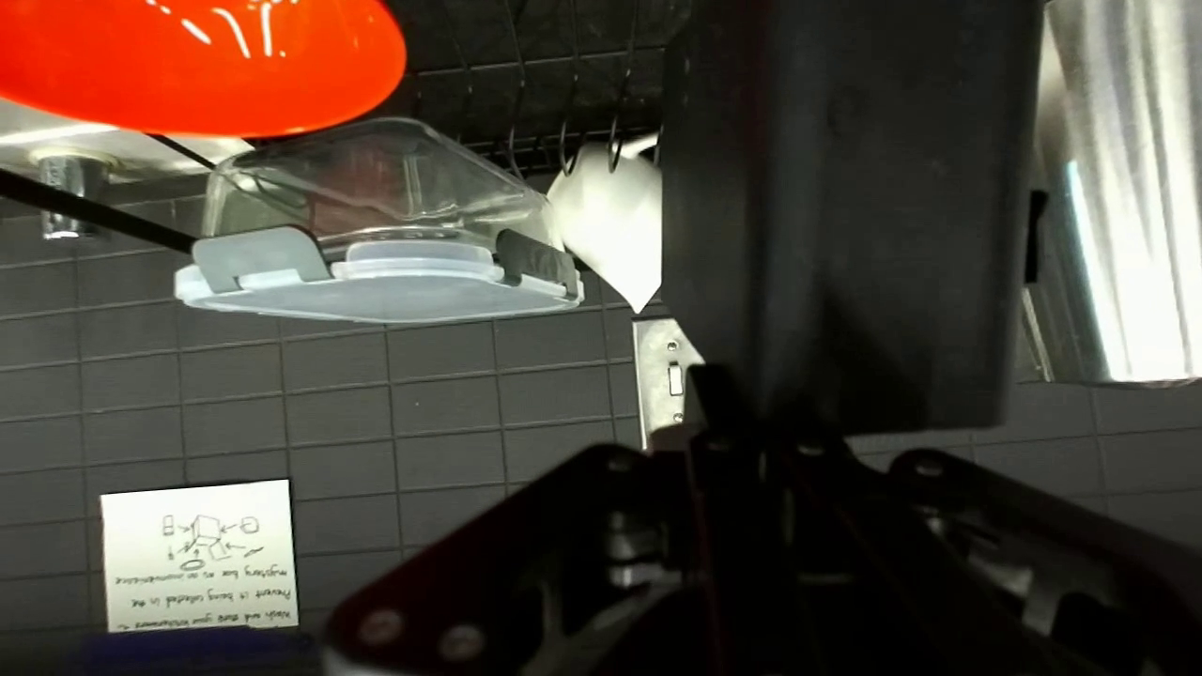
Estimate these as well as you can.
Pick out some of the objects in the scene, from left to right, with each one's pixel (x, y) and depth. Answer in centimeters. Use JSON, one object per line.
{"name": "metal cup", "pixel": [80, 176], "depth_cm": 51.3}
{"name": "white paper sign", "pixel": [220, 555], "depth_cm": 61.0}
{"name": "orange bowl", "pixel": [230, 68], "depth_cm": 25.9}
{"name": "clear food container", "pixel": [396, 177], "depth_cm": 28.5}
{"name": "white plastic object", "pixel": [408, 281], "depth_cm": 28.5}
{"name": "white plastic object", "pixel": [610, 221], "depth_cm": 43.8}

